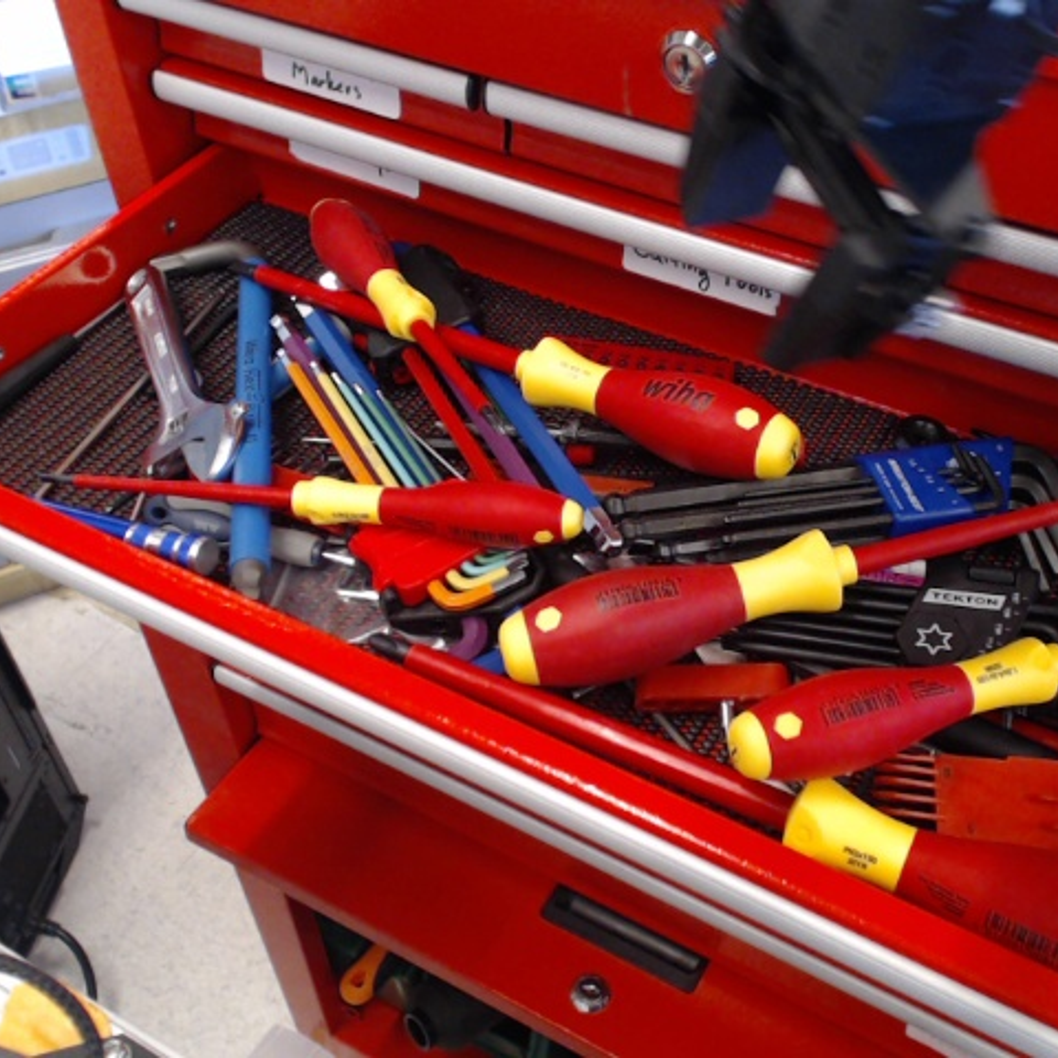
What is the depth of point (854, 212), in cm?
30.5
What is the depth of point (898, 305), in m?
0.30
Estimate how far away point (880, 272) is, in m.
0.29
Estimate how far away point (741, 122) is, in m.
0.33
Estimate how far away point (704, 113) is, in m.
0.33
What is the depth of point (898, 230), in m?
0.29
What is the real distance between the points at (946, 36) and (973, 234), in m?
0.04
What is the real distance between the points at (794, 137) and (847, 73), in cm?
3.3
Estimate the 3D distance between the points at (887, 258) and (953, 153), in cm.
2.8
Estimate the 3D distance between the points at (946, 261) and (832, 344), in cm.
5.2
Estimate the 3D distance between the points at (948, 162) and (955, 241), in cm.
2.4
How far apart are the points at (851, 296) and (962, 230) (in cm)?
2.9
